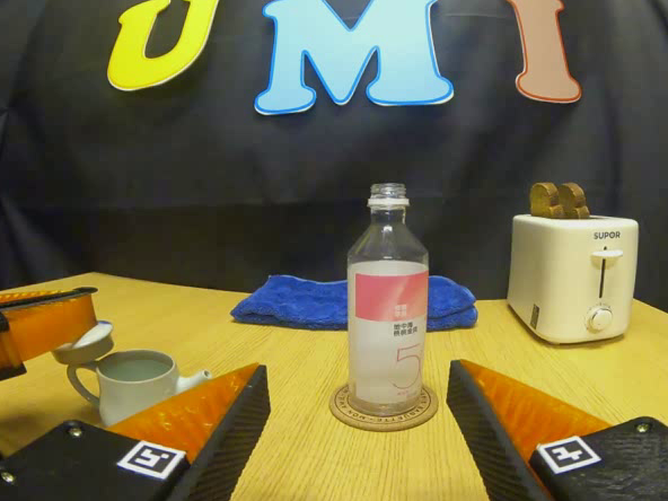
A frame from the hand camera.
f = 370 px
For this image, is the camera closer to the coaster at (352, 415) or not, when compared with pixel (508, 240)? True or false?
True.
Looking at this photo, what's the depth of pixel (571, 315) in meters?
0.338 metres.
I'd like to know which is nearer the camera: pixel (163, 161) or pixel (324, 413).
Pixel (324, 413).
Do you think pixel (449, 421) or pixel (328, 120) is closer to the camera?
Pixel (449, 421).
